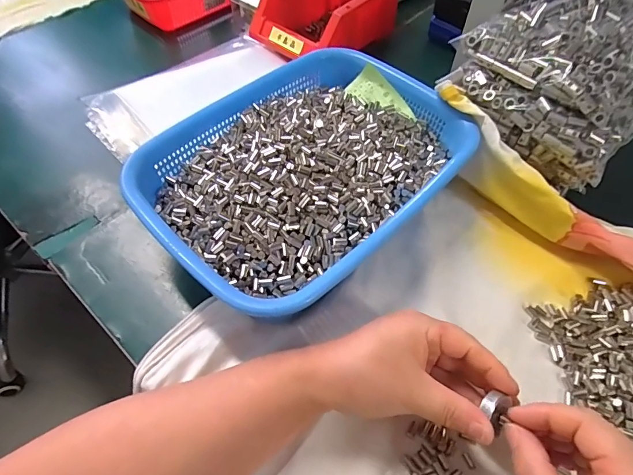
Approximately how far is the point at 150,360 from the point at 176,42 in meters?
0.477

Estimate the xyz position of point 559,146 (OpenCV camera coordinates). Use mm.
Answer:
(204, -76, 335)

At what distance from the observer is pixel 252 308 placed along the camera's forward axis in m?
0.260

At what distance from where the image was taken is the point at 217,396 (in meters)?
0.245

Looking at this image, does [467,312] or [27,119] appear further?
[27,119]

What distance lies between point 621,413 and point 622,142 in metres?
0.220

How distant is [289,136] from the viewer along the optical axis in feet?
1.172

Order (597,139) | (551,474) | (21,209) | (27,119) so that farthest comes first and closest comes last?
(27,119), (21,209), (597,139), (551,474)

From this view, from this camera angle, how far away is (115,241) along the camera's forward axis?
1.206 ft

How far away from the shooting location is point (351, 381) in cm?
24.3

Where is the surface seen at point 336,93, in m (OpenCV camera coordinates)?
(0.022, -0.157, 0.432)

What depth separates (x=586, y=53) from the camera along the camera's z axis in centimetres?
32.5

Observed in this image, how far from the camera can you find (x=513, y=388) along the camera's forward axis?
243 mm

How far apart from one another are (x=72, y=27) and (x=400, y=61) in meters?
0.512

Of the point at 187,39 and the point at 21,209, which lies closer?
the point at 21,209

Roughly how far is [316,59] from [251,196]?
0.179m

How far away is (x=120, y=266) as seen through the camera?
0.357m

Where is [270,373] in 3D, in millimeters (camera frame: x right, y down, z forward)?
(-29, 86, 251)

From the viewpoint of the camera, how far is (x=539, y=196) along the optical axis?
1.107ft

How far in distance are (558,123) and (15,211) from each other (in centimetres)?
51.1

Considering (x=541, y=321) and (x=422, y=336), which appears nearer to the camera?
(x=422, y=336)

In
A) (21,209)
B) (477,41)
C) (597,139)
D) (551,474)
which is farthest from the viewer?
(21,209)

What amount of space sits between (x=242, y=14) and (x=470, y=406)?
21.08 inches
